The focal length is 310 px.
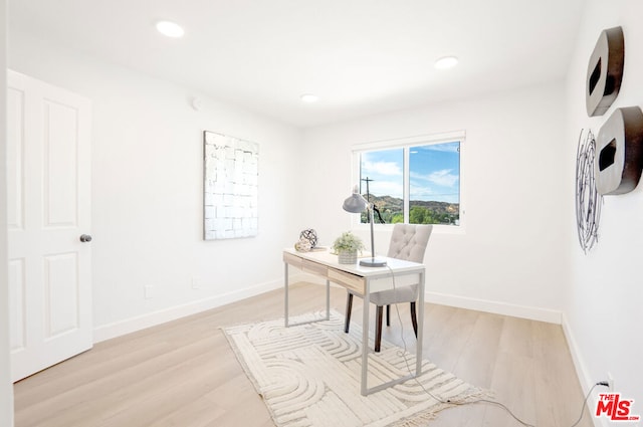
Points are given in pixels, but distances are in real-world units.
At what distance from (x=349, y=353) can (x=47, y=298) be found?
2.19 metres

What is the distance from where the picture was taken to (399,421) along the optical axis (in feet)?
5.38

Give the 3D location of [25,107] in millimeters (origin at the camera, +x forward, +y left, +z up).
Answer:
(2062, 1940, 698)

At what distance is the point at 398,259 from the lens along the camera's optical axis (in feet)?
8.38

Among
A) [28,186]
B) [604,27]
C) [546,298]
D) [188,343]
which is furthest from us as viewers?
[546,298]

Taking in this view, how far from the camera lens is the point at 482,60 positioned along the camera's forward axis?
106 inches

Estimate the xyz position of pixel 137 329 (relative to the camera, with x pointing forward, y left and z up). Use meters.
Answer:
(2.87, 1.68, -1.05)

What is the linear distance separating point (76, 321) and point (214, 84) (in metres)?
2.41

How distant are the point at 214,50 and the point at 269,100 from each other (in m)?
1.18

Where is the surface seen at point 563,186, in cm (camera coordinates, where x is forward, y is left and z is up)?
(302, -232, 26)

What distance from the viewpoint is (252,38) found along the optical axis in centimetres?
236

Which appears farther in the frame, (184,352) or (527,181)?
(527,181)

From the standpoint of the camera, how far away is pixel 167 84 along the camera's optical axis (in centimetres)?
313

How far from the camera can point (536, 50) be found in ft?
8.25

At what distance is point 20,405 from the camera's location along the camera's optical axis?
69.4 inches

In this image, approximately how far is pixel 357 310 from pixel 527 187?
2.19m

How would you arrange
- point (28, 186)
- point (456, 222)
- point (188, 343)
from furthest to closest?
point (456, 222) > point (188, 343) > point (28, 186)

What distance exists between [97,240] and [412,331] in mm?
2844

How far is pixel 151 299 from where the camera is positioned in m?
3.01

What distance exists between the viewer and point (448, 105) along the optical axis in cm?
367

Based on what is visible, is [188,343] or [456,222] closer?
[188,343]

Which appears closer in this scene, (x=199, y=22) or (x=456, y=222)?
(x=199, y=22)

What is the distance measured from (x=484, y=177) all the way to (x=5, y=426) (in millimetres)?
3820
